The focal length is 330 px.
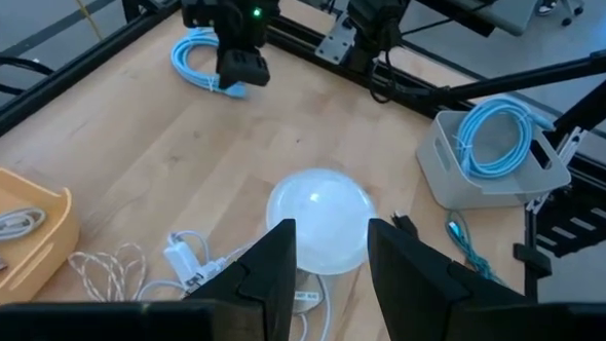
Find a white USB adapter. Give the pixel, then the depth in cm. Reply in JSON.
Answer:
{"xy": [183, 256], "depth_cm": 34.1}

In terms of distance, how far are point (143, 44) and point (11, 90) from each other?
1135mm

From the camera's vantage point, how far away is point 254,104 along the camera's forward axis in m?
0.55

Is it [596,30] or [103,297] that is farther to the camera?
[596,30]

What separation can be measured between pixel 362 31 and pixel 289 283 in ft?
1.89

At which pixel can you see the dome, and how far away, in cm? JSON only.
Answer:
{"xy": [318, 220], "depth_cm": 27.6}

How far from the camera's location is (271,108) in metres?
0.56

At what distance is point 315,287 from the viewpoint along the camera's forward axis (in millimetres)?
394

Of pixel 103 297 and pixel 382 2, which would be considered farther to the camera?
pixel 382 2

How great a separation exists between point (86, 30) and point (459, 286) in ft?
6.47

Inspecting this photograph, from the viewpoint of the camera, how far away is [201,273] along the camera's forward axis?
337 millimetres

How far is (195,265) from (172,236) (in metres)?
0.04

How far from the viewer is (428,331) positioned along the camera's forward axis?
0.218 ft

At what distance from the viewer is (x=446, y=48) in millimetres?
2394

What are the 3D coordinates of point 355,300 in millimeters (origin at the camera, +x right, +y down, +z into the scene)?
(65, 160, 410)

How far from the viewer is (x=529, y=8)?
0.83 meters

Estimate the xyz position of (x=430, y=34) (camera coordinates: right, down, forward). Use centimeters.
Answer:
(94.3, -100.4, 245.4)

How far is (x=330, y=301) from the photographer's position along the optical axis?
400 mm

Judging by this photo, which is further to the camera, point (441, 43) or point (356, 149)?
point (441, 43)
